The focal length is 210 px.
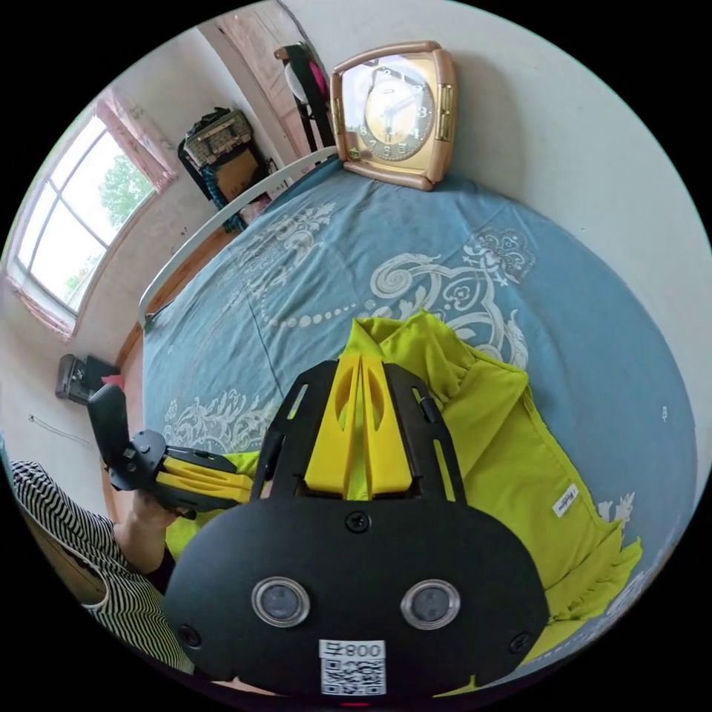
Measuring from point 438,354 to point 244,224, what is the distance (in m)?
2.181

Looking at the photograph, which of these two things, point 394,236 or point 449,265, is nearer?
point 449,265

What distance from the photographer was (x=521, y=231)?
0.248 m

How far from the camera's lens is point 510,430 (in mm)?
171

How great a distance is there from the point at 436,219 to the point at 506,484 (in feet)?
1.338

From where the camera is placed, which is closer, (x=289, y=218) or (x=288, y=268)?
(x=288, y=268)

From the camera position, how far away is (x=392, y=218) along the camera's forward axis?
34.2 centimetres

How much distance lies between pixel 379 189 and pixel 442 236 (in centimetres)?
25.0

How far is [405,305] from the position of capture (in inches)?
10.58

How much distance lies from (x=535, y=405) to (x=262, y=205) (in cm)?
209.3

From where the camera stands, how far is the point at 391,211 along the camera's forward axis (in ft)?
1.155

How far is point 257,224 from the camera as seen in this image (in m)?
0.498

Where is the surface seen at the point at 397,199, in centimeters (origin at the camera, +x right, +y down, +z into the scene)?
(8.2, -35.0, 36.5)

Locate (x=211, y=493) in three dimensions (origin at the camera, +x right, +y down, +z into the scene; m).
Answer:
(-0.162, 0.145, 0.167)

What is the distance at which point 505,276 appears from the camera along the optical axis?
233 millimetres

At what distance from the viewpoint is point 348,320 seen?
28.6cm

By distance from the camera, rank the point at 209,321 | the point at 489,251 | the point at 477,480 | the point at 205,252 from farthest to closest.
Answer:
the point at 205,252, the point at 209,321, the point at 489,251, the point at 477,480

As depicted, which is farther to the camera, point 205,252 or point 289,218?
point 205,252

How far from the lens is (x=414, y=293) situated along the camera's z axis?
27.1 centimetres

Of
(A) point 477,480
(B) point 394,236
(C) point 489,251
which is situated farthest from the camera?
(B) point 394,236

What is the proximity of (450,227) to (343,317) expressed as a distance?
0.803ft

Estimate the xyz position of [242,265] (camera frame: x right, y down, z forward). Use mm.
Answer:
(-289, -236, 435)

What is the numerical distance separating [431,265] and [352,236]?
16.7 cm
